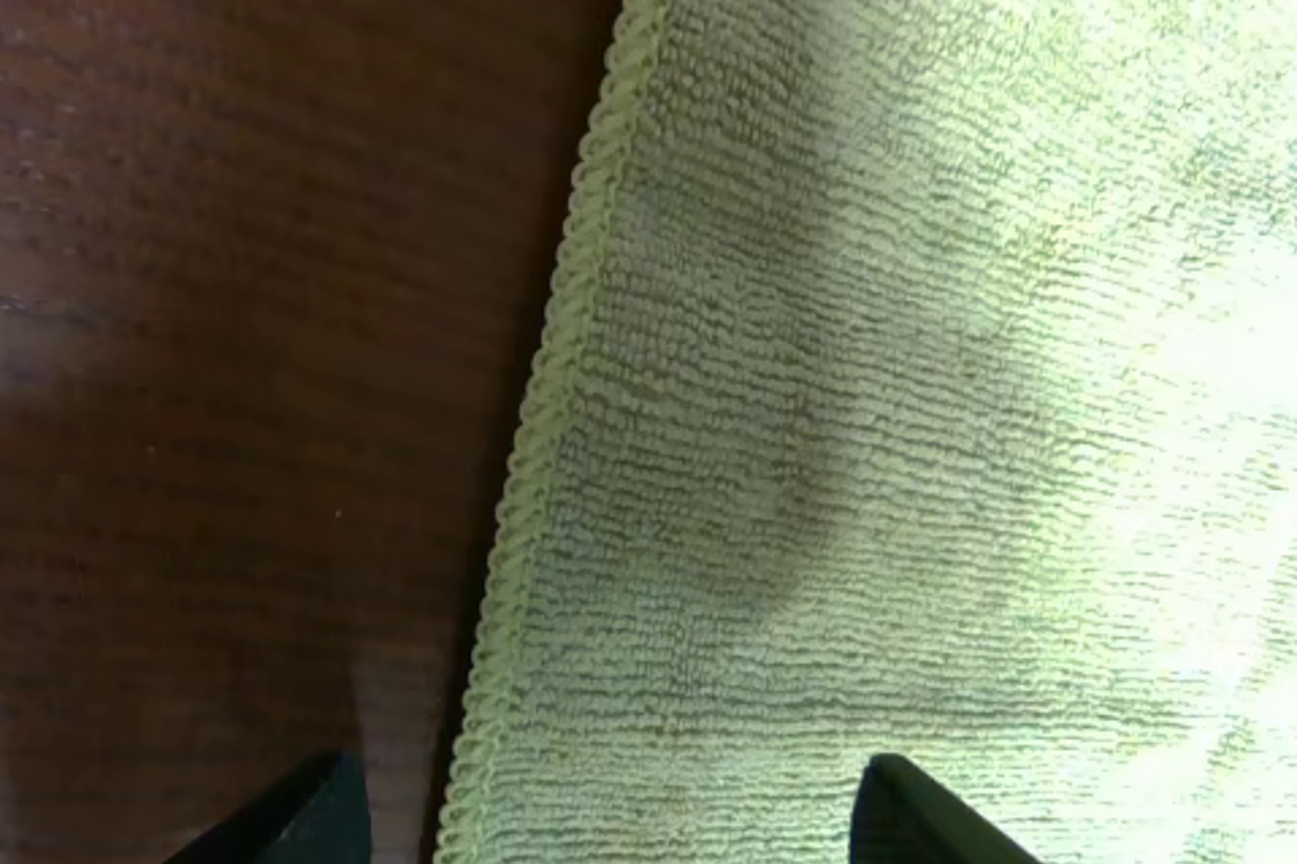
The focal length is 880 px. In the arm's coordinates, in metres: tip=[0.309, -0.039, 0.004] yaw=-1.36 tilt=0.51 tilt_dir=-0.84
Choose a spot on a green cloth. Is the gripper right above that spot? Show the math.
Green cloth: at (984, 494)
Where the gripper would land: (531, 726)
Error right in the picture: about 0.075 m
Error up in the picture: about 0.024 m
Picture right, in the arm's axes = (cos(yaw), sin(yaw)) = (cos(-1.36), sin(-1.36)) = (0.209, -0.978)
Picture up, in the arm's axes = (-sin(yaw), cos(yaw)) = (0.978, 0.209)
Move = error right * picture right + error up * picture up = 0.075 * (0.209, -0.978) + 0.024 * (0.978, 0.209) = (0.039, -0.068) m
New position = tip + move = (0.309, -0.039) + (0.039, -0.068) = (0.348, -0.107) m
Distance to move = sqrt(0.039^2 + (-0.068)^2) = 0.078 m
Lined up (within 0.02 m)? 0.078 >= 0.02, so no
